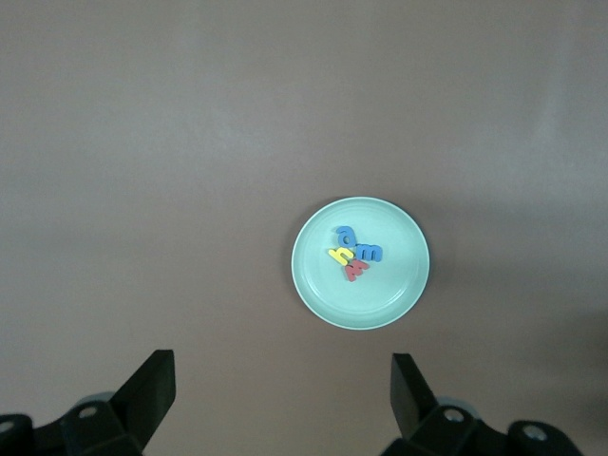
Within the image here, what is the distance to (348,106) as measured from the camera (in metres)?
0.530

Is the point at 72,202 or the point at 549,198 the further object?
the point at 72,202

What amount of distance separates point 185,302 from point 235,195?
193mm

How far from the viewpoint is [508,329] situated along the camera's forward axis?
0.567 meters

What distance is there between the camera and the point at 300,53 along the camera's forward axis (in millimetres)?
522

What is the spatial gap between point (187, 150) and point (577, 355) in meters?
0.678

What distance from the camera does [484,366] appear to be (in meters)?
0.579

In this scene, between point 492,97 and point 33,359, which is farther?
point 33,359

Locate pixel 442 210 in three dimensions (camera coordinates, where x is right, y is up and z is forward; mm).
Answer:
(201, 32, 545)

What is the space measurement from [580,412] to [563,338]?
0.423 ft

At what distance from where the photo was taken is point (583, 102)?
1.674ft

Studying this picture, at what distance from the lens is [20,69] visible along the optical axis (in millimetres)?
547

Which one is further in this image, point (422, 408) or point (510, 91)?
point (510, 91)

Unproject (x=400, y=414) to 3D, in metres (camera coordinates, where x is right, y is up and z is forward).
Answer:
(0.034, -0.067, 0.134)

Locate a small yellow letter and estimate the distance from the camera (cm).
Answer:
[337, 256], 55.4 cm

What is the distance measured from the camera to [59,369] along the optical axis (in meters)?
0.623

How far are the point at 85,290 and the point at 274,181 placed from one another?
359 mm

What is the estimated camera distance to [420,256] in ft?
1.772
